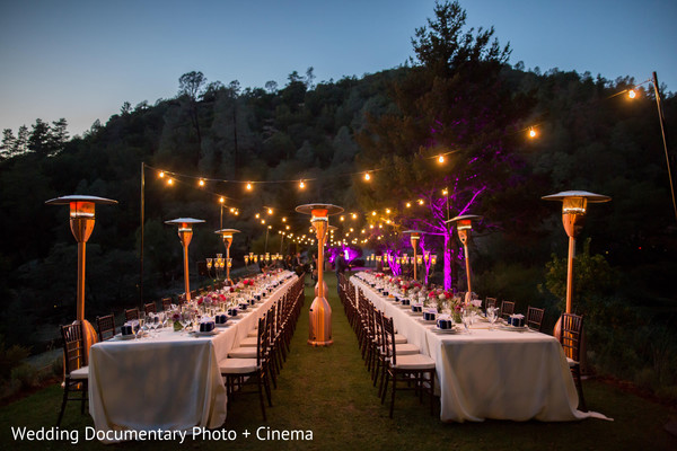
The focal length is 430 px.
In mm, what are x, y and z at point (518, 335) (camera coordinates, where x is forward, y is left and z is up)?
(4598, -1929, -1179)

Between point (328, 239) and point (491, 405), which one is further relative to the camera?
point (328, 239)

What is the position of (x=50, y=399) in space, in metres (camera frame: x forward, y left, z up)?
(5.33, 3.58, -2.17)

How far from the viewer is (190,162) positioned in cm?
4938

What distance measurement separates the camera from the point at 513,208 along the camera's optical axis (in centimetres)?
1552

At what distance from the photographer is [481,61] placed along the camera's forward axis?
55.5 feet

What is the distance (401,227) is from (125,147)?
35.5m

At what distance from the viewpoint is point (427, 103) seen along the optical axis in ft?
52.9

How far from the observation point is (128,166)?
40438 millimetres

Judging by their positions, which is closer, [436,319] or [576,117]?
[436,319]

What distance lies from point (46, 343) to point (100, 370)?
1555cm

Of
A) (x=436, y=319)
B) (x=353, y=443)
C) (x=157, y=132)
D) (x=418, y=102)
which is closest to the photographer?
(x=353, y=443)

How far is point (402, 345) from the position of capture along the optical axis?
564 cm

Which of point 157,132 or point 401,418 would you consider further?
point 157,132

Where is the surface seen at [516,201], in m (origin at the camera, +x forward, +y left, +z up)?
(15.34, -6.35, 0.87)

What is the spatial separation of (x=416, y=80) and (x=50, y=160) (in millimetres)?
31453

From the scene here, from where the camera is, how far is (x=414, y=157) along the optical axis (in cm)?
1566

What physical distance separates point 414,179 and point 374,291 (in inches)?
215

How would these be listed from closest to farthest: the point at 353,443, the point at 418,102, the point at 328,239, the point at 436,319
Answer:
the point at 353,443
the point at 436,319
the point at 418,102
the point at 328,239

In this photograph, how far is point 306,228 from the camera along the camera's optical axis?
146 feet

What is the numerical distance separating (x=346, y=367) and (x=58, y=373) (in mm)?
4378

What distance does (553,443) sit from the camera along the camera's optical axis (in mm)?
3830

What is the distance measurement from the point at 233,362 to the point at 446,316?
2.61 m
